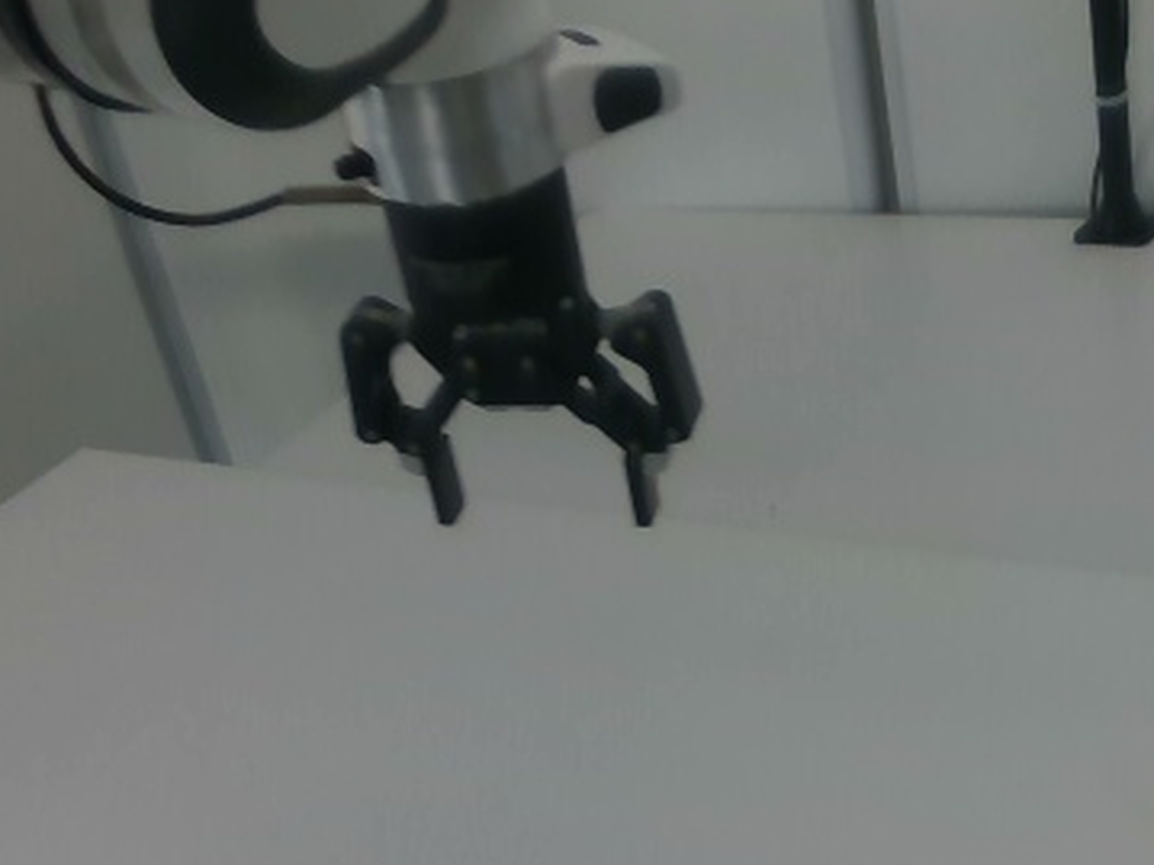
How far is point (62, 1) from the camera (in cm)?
65.0
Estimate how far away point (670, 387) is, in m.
0.806
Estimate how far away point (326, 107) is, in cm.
66.8
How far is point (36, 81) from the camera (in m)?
0.705
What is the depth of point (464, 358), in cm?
81.0
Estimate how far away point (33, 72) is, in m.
0.699
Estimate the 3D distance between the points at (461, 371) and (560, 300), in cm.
5.4
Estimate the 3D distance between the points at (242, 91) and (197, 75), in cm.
1.5
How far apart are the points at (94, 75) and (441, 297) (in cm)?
15.9
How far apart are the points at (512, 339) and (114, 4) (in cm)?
22.5
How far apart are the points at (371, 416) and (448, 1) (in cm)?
20.8
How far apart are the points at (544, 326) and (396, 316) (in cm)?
7.0
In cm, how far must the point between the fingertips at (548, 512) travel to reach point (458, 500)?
4.4
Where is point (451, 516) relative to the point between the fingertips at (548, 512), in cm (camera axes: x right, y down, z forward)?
-4.4, 0.1, 0.5
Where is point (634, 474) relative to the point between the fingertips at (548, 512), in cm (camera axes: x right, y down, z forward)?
4.0, -1.4, -3.7
